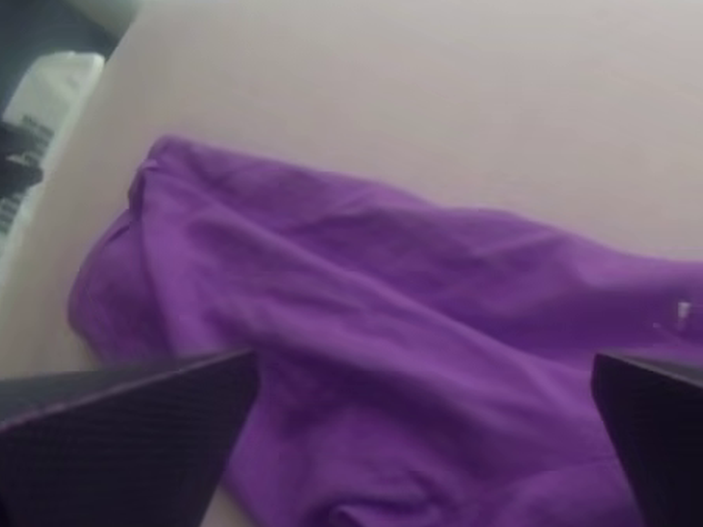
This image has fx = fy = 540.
Question: So which is further, point (363, 284) or point (583, 515)?
Answer: point (363, 284)

Question: Quick one: depth of point (275, 476)?
Answer: around 11.2 inches

Question: Let me know the depth of point (491, 14).
Answer: around 12.3 inches

Question: depth from camera for point (13, 8)
Answer: around 46.2 inches

